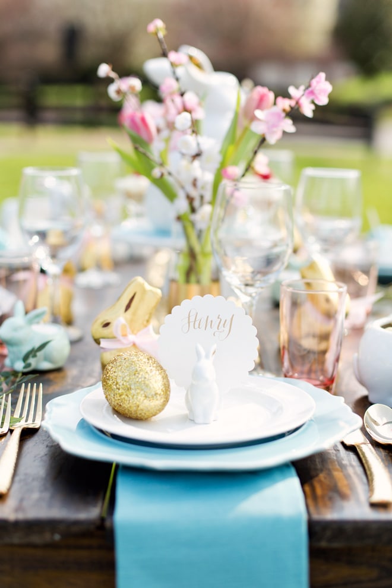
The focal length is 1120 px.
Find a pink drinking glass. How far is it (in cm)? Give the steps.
Pixel: (312, 330)
Opposite edges: (312, 280), (313, 385)
Span in the image = √((313 - 312)² + (385 - 280)²) = 105 px
Actual span ≈ 11.0 cm
Depth = focal length × actual span / span in the image = 1120 × 11.0 / 105 = 117.3 cm
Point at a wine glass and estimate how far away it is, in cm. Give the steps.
Pixel: (251, 235)
Opposite edges: (252, 319), (255, 178)
Span in the image = √((255 - 252)² + (319 - 178)²) = 141 px
Actual span ≈ 15.5 cm
Depth = focal length × actual span / span in the image = 1120 × 15.5 / 141 = 123.1 cm
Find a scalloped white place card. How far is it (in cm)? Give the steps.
Pixel: (208, 333)
Opposite edges: (160, 334), (256, 346)
Span in the image = √((256 - 160)² + (346 - 334)²) = 97 px
Actual span ≈ 9.2 cm
Depth = focal length × actual span / span in the image = 1120 × 9.2 / 97 = 106.2 cm
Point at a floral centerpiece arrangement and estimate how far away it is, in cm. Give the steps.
Pixel: (201, 136)
Opposite edges: (185, 282), (206, 56)
Span in the image = √((206 - 185)² + (282 - 56)²) = 227 px
Actual span ≈ 28.2 cm
Depth = focal length × actual span / span in the image = 1120 × 28.2 / 227 = 139.1 cm
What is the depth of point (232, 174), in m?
1.324
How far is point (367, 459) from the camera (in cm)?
99.1
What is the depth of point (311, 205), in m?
1.531
